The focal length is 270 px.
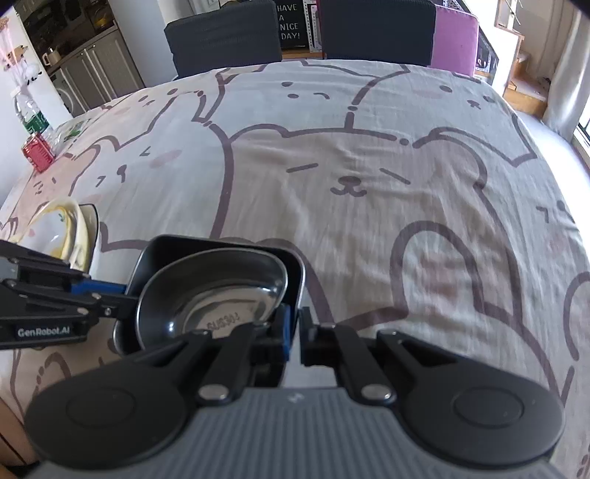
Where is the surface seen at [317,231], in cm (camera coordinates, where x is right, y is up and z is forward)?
(2.1, 1.8, 25.5)

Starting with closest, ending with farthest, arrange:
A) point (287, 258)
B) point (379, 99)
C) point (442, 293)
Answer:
1. point (287, 258)
2. point (442, 293)
3. point (379, 99)

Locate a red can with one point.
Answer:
(35, 151)

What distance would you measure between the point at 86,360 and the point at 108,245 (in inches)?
5.62

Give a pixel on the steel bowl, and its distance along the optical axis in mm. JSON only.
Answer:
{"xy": [218, 291], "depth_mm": 180}

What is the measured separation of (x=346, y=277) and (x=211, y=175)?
202 mm

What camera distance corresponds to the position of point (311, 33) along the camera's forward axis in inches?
58.09

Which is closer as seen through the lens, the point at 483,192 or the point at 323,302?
the point at 323,302

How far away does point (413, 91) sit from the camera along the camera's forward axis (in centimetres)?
36.5

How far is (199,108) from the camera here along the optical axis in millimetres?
407

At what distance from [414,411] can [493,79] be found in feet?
8.097

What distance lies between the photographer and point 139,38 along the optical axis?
144.3cm

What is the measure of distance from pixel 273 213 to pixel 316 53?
76.47 inches

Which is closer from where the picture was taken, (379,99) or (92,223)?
(92,223)

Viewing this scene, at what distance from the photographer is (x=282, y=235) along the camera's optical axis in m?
0.258

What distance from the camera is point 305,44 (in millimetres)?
1606

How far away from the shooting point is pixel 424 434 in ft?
0.134

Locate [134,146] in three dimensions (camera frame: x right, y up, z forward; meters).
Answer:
(-0.271, 0.177, 0.384)

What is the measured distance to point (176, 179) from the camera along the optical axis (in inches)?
12.59
